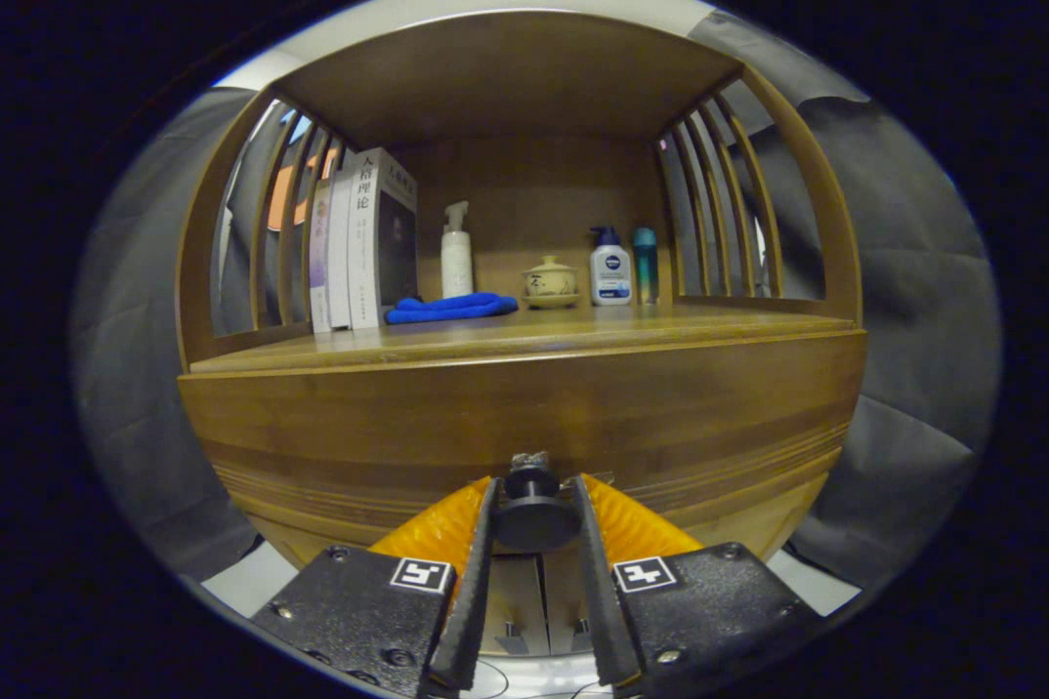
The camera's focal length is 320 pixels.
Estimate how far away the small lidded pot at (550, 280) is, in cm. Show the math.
True size ≈ 7.2 cm
Opposite edges: (524, 282), (577, 282)
Size in the image = 577 − 524 = 53 px
Distance from the camera = focal length × true size ÷ size in the image = 320 × 7.2 ÷ 53 = 43.5 cm
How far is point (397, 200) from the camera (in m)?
0.347
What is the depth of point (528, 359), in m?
0.131
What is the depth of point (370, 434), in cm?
13.1
